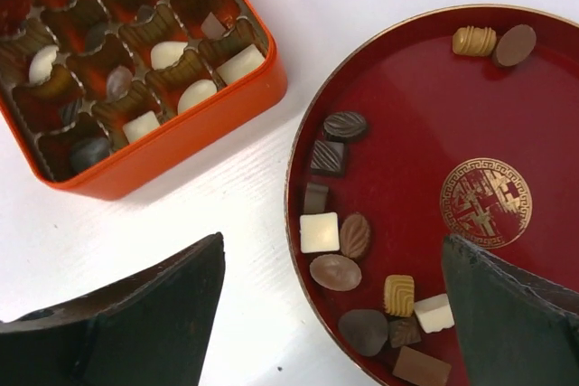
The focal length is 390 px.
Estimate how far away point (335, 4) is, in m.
0.33
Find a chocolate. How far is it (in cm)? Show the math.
Location: (362, 324)
Edge pixels: (347, 312), (382, 346)
Span in pixels = sqrt((382 - 347)^2 + (346 - 312)^2) = 49 px
True span ≈ 3.3 cm
Distance from the camera = focal length * true span / span in pixels = 390 * 3.3 / 49 = 26.3 cm
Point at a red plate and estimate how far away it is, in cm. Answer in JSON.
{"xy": [533, 157], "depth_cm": 30.2}
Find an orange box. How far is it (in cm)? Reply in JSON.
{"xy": [23, 15], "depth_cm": 30.4}
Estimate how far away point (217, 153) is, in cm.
31.2
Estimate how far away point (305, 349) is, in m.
0.29
